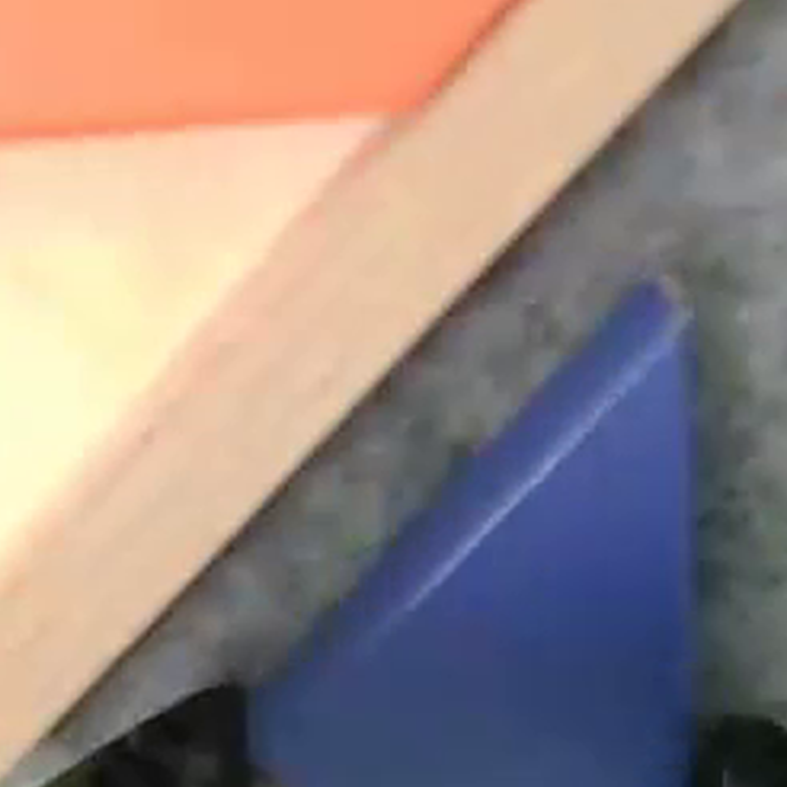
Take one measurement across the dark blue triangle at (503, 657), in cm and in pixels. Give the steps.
Physical span ≈ 3.0 cm
Edges: (293, 655), (696, 659)
Span in the image = √((696 − 293)² + (659 − 655)²) = 403 px
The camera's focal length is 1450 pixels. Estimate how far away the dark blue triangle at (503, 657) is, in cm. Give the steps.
Distance from the camera = focal length × physical span ÷ span in the image = 1450 × 3.0 ÷ 403 = 10.8 cm
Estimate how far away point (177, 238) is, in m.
0.10
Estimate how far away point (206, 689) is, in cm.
11.2
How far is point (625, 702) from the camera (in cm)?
10.5
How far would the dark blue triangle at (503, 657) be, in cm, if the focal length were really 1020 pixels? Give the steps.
Distance from the camera = focal length × physical span ÷ span in the image = 1020 × 3.0 ÷ 403 = 7.6 cm
